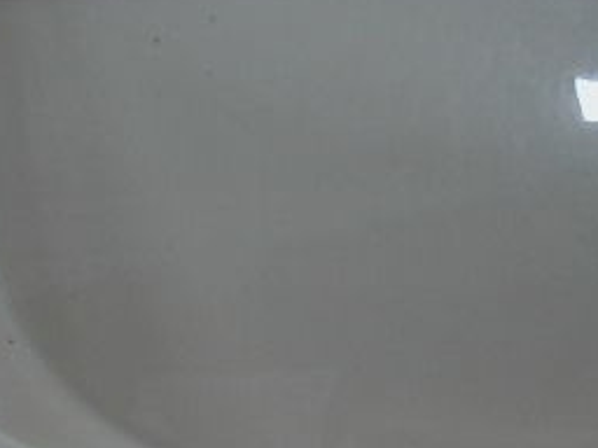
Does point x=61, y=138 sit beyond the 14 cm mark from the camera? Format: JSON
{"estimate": true}
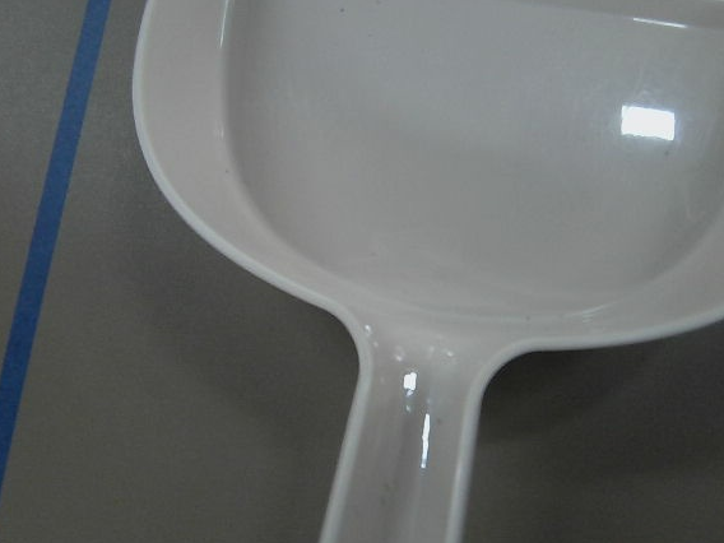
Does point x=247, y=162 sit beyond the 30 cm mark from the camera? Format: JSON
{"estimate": false}
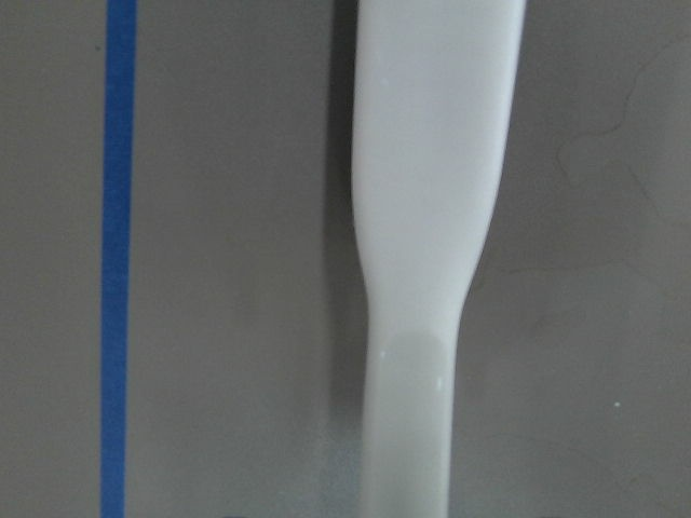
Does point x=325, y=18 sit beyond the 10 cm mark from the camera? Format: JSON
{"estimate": true}
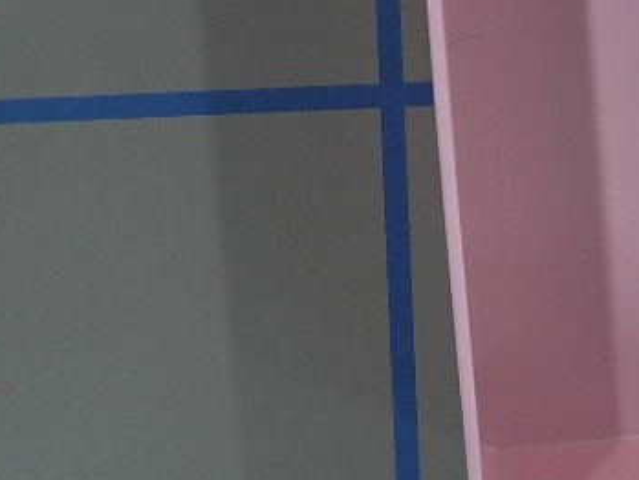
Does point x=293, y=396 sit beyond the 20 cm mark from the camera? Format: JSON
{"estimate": true}
